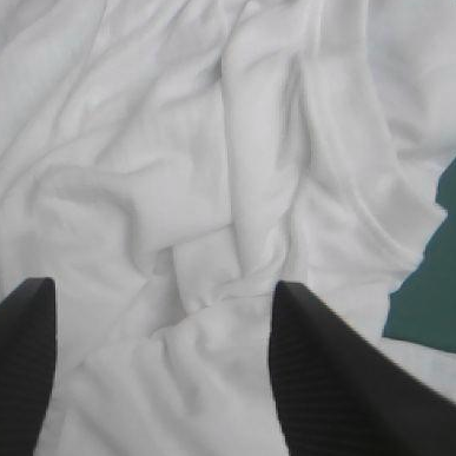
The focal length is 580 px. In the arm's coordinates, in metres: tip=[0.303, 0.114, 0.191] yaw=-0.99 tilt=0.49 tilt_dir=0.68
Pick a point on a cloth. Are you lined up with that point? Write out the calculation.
Cloth: at (166, 113)
Going straight down, the gripper lands at: (171, 287)
Error right in the image ~ -0.004 m
Error up in the image ~ 0.067 m
Image right, in the arm's axes = (cos(yaw), sin(yaw)) = (cos(-0.99), sin(-0.99)) = (0.549, -0.836)
Image up, in the arm's axes = (-sin(yaw), cos(yaw)) = (0.836, 0.549)
Move = error right * image right + error up * image up = -0.004 * (0.549, -0.836) + 0.067 * (0.836, 0.549) = (0.054, 0.040) m
New position = tip + move = (0.303, 0.114) + (0.054, 0.040) = (0.357, 0.154) m
Distance to move = sqrt(0.054**2 + 0.040**2) = 0.067 m
Lined up (within 0.02 m)? 0.067 >= 0.02, so no
